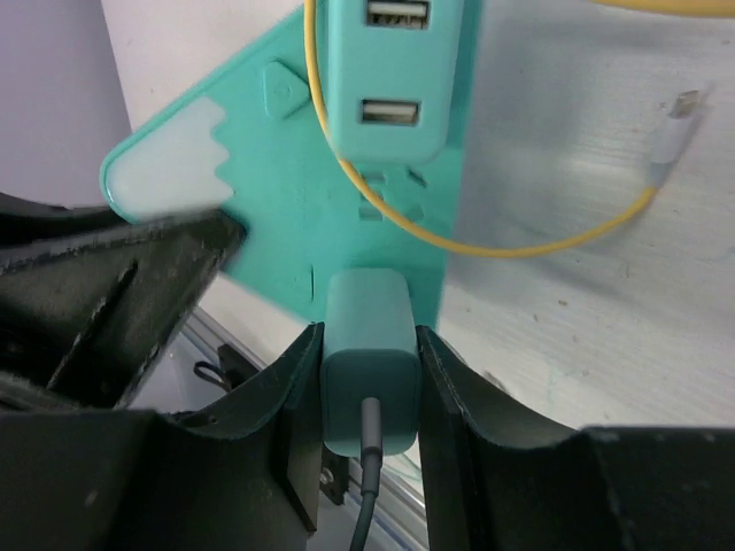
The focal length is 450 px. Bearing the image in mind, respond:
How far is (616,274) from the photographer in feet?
0.55

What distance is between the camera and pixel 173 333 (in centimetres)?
15.2

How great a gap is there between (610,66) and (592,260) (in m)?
0.07

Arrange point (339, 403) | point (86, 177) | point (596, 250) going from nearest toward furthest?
1. point (339, 403)
2. point (596, 250)
3. point (86, 177)

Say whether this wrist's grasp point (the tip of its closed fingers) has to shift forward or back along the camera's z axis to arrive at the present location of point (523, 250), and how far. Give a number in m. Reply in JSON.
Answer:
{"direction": "forward", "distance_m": 0.031}

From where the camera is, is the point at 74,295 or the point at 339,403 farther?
the point at 74,295

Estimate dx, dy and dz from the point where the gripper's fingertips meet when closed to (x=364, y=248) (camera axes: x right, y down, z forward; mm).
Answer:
(-3, -29, 2)

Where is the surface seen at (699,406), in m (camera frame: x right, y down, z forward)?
(0.118, 0.045, 0.162)

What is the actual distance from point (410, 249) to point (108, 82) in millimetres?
484

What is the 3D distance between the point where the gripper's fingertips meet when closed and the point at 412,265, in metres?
0.03

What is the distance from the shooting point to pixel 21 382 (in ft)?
0.45

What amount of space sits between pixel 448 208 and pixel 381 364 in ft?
0.19

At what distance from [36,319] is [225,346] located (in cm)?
33.6

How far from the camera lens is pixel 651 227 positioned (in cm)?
15.4

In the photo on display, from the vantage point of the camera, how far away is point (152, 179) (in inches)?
5.44

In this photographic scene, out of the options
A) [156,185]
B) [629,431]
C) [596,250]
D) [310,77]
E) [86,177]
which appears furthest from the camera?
[86,177]

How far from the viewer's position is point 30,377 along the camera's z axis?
0.463 feet

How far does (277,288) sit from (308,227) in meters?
0.03

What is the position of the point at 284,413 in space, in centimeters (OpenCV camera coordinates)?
(-1.6, 2.3, 7.9)

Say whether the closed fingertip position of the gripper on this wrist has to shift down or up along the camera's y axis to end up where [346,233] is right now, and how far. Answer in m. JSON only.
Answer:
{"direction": "up", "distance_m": 0.034}

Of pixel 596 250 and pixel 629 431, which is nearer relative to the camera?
pixel 629 431

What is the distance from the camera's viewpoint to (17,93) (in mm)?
430

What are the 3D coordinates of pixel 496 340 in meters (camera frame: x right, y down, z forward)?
(0.058, 0.028, 0.220)

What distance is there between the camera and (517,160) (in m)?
0.18

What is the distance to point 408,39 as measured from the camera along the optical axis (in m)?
0.09

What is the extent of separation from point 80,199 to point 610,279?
543mm
